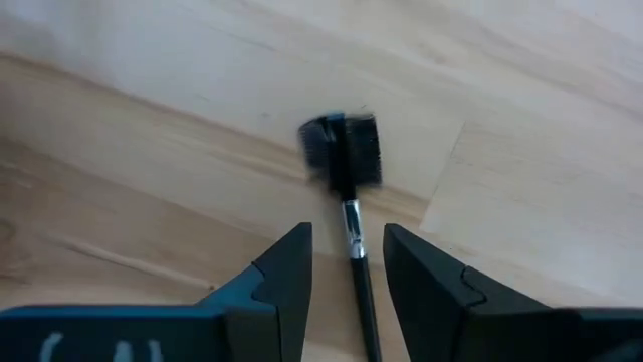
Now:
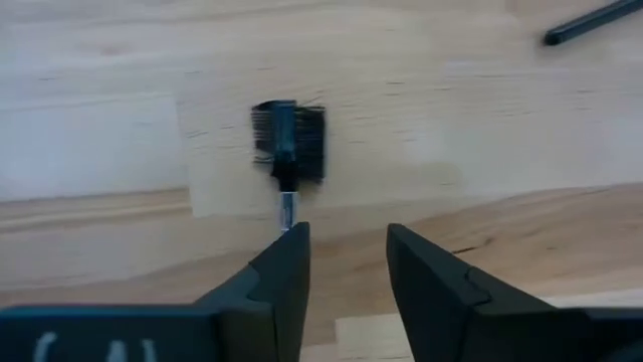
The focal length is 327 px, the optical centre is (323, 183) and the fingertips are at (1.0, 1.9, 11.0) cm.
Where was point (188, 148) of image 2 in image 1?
[448, 171]
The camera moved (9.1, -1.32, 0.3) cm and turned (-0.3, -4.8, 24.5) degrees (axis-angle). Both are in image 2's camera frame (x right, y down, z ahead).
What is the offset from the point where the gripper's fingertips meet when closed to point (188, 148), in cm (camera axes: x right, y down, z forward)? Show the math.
In image 1: (448, 171)
Lens distortion: small
Without the rotation = (448, 171) rotated by (0.3, 4.8, -24.5) degrees = (462, 110)
Parallax in x = 462 - 188 = 274 px
Pixels from centre = 462 - 323 = 139 px
Depth = (focal length * move right - pixels from centre * move ahead) / parallax = (327 * 9.1 - 139 * 0.3) / 274 = (2975.7 - 41.7) / 274 = 2934 / 274 = 10.7 cm
Right of the camera = (x - centre x) * depth / focal length = (188 - 323) * 10.7 / 327 = -4.4 cm
Down from the camera = (y - centre y) * depth / focal length = (148 - 183) * 10.7 / 327 = -1.1 cm
From the fingertips = (right, down, depth) - fingertips = (-4.4, -1.1, 10.7) - (1.0, 1.9, 11.0) = (-5.4, -3.0, -0.3) cm
Between the fingers? no
